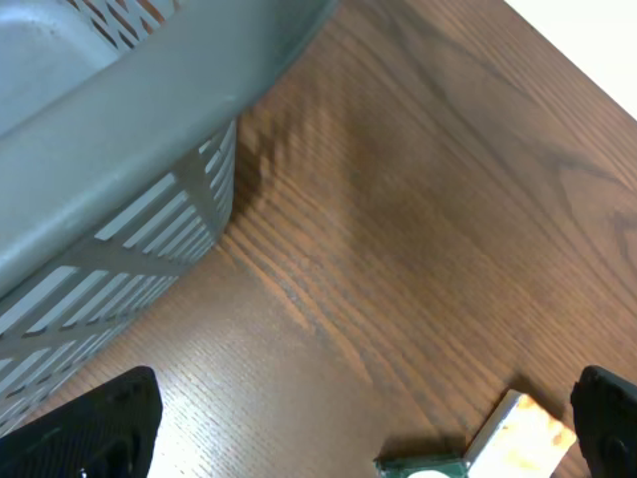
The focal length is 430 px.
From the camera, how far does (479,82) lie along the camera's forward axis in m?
0.377

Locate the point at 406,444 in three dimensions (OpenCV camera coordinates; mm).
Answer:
(67, 155, 319)

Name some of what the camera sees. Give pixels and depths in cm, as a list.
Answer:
- grey slatted basket (94,120): 8.4 cm

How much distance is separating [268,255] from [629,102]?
0.361 m

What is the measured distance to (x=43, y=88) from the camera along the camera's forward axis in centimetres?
31.8

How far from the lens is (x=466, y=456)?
0.313 meters

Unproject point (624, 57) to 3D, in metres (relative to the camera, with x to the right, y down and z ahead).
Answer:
(0.267, -0.159, 0.349)

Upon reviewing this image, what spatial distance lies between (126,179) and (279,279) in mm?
253

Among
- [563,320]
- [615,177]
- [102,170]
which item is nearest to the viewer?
[102,170]

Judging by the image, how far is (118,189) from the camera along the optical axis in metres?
0.085

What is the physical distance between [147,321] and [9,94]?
0.181m

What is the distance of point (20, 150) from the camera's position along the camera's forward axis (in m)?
0.082

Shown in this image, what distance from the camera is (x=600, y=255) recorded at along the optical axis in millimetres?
358

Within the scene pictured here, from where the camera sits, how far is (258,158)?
34.9 cm

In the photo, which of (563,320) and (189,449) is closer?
(189,449)

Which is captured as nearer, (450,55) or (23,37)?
(23,37)

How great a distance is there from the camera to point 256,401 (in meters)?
0.318

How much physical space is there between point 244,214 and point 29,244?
26.1 cm
